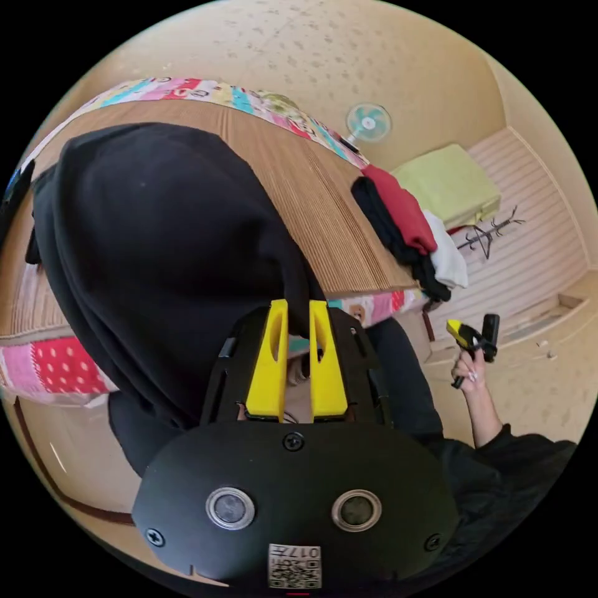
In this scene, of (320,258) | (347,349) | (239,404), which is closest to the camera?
(239,404)

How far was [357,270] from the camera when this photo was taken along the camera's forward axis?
0.38 metres

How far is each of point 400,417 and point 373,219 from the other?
586mm

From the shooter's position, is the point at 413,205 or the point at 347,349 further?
the point at 413,205

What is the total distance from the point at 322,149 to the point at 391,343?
894 millimetres

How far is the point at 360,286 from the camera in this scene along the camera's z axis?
0.36m

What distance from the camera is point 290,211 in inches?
12.89

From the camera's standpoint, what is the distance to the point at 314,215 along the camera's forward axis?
1.223 feet

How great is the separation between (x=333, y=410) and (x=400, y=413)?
39.7cm

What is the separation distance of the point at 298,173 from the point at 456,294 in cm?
229.8

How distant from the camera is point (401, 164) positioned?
4.607 feet

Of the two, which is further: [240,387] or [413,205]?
[413,205]

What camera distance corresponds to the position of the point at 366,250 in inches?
17.64

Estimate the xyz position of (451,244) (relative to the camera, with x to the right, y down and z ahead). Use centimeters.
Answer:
(64.1, -26.3, 55.9)

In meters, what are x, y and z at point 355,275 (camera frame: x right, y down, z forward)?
(0.119, -0.067, 0.371)

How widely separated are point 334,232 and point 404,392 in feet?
1.37

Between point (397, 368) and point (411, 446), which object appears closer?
point (411, 446)

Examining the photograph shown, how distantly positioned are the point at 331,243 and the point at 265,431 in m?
0.37

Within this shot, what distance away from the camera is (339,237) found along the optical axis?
1.294 ft

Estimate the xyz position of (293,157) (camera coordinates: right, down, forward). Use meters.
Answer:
(-0.026, -0.483, 0.449)

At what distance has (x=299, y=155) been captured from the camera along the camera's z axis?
47.9 cm

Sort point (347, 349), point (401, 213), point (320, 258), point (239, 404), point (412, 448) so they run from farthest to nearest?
point (401, 213) > point (320, 258) > point (347, 349) > point (239, 404) > point (412, 448)

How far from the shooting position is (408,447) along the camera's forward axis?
41 mm
